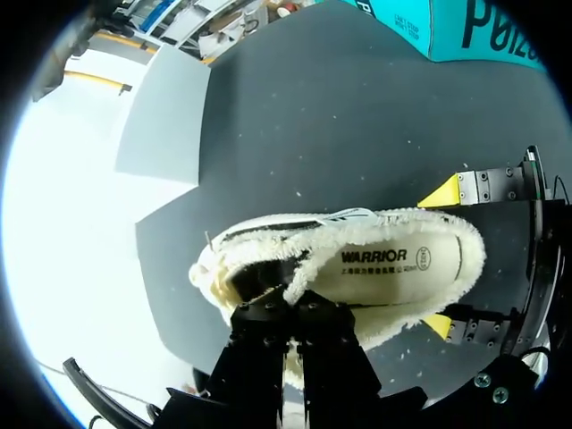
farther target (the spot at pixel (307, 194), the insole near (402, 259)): the spot at pixel (307, 194)
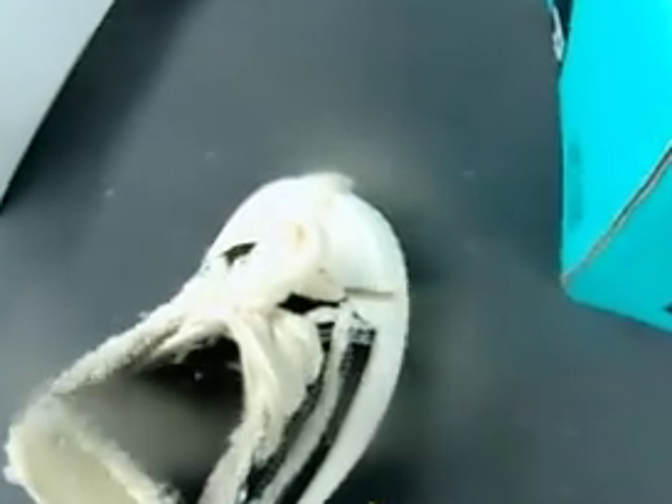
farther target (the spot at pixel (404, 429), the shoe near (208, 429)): the spot at pixel (404, 429)
